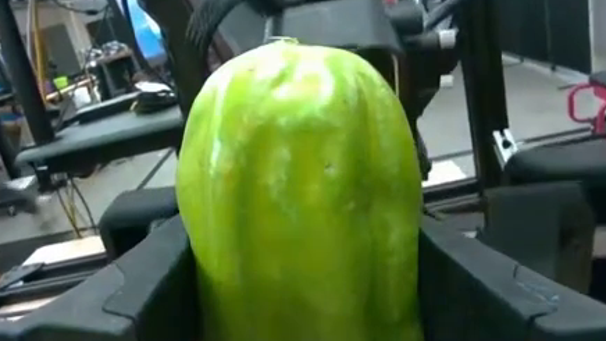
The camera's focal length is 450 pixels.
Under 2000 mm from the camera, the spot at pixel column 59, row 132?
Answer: yes
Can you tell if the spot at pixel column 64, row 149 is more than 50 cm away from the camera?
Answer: yes
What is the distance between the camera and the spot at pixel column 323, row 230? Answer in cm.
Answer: Somewhere near 7.6 cm.
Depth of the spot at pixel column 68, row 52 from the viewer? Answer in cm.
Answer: Maybe 451.2 cm.
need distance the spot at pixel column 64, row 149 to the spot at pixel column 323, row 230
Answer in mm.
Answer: I get 1008 mm.
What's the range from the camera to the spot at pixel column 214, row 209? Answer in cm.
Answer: Maybe 7.7 cm.
